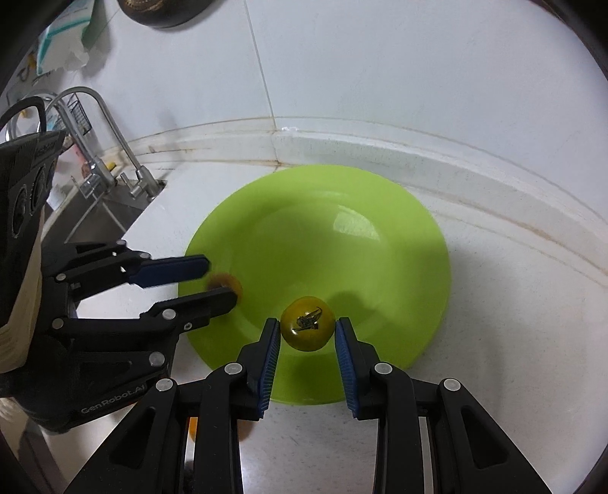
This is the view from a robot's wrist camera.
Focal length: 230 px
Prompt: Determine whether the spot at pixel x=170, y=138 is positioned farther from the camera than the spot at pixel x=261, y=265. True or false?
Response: true

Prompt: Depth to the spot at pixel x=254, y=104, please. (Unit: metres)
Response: 0.232 m

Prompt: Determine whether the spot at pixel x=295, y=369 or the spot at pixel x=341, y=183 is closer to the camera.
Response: the spot at pixel x=295, y=369

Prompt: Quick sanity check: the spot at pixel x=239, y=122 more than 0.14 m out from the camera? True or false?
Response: true

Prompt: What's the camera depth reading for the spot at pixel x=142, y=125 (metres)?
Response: 0.327 m

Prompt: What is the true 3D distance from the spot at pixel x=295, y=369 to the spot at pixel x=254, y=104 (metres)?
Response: 0.280 m

